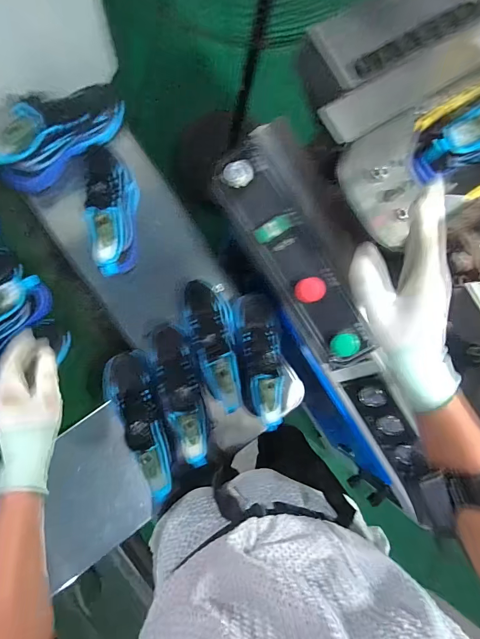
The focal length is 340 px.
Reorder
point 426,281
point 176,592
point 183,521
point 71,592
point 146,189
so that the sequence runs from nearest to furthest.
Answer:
point 426,281 → point 176,592 → point 183,521 → point 146,189 → point 71,592

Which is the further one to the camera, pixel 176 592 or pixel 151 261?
pixel 151 261

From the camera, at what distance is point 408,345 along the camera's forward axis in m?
0.309

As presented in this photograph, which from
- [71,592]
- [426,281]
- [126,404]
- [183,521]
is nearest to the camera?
[426,281]

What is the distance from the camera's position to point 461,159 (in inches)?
21.15

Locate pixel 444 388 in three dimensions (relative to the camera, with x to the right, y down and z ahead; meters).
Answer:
(0.194, 0.065, 0.321)

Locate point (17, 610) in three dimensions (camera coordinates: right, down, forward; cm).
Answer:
(-20.4, 26.8, 31.1)

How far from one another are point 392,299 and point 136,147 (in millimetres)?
617

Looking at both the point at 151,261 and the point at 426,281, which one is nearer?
the point at 426,281

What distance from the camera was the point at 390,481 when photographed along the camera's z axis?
2.787ft

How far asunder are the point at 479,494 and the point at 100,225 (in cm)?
63.2

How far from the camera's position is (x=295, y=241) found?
58.3 cm

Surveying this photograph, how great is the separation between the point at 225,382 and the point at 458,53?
715 millimetres

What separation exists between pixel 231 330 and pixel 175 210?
0.282m

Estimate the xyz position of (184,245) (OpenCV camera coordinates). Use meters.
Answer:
(-0.117, -0.157, 0.718)

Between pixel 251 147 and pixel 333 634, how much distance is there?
1.991 feet

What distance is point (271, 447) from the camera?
946 mm

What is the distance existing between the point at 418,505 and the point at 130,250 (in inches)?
33.80

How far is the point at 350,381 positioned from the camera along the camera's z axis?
80.1 centimetres

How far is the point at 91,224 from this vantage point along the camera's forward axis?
0.586 m

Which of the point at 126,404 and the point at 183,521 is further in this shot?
the point at 126,404

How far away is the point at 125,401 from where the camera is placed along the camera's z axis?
0.615m

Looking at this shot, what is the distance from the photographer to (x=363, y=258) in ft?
1.043
